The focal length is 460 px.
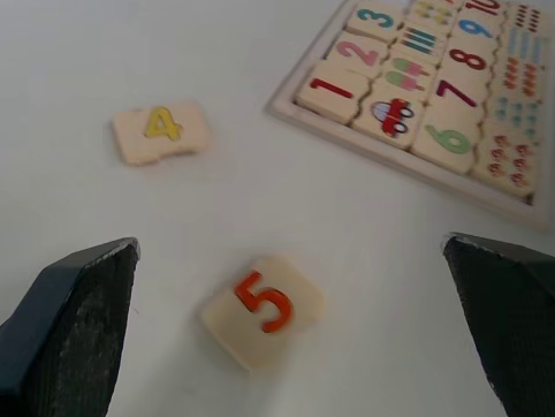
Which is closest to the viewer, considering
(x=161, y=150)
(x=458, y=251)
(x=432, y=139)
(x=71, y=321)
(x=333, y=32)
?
(x=71, y=321)

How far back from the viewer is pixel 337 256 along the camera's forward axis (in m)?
0.17

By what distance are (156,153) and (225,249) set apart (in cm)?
5.0

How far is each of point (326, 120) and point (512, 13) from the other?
0.18m

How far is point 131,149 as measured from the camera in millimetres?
177

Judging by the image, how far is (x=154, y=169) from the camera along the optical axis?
174mm

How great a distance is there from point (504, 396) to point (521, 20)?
0.29 meters

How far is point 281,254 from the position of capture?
164 millimetres

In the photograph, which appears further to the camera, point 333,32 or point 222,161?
point 333,32

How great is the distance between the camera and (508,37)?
11.06 inches

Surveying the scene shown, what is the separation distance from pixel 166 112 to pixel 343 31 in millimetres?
115

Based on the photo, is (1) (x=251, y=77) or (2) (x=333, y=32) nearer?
(1) (x=251, y=77)

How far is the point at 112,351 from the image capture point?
0.274 feet

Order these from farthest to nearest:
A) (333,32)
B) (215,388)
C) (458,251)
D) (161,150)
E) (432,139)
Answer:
(333,32) → (432,139) → (161,150) → (215,388) → (458,251)

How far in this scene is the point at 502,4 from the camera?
308 millimetres

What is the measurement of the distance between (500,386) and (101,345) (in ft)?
0.23

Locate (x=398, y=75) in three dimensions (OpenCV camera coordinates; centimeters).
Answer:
(6.2, -6.8, 23.4)

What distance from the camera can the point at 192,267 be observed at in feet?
0.50

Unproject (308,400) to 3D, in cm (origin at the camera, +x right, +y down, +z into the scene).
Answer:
(0.9, 5.7, 13.6)

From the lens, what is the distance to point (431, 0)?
0.954 feet

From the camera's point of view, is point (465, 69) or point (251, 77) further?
point (465, 69)

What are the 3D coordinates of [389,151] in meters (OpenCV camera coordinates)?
(0.049, -0.025, 0.203)

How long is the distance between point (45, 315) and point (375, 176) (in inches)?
6.11
